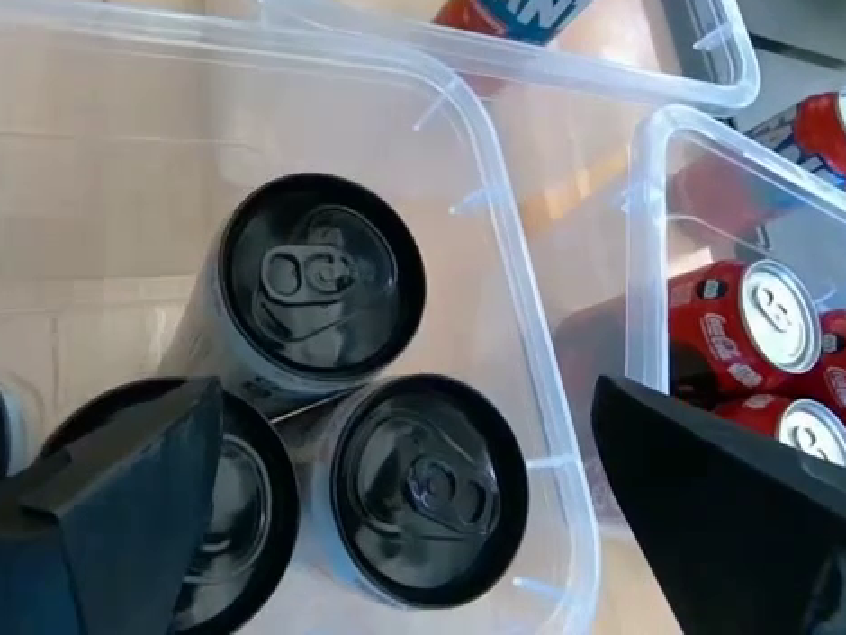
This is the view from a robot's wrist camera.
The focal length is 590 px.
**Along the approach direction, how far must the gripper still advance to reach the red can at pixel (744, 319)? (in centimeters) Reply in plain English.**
In the gripper's forward direction, the gap from the tips to the red can at pixel (744, 319) measures 15.0 cm.

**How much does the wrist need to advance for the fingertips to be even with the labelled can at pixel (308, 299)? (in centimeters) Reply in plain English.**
In the pointing direction, the distance still to close between the jaws and the labelled can at pixel (308, 299) is 4.0 cm.

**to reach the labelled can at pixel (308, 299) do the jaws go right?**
No.

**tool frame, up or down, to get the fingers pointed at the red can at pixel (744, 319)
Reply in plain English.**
In the tool frame, the vertical direction toward the red can at pixel (744, 319) is down.

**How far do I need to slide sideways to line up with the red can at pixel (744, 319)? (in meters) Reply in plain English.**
The lateral offset of the red can at pixel (744, 319) from the gripper fingertips is 0.163 m right.

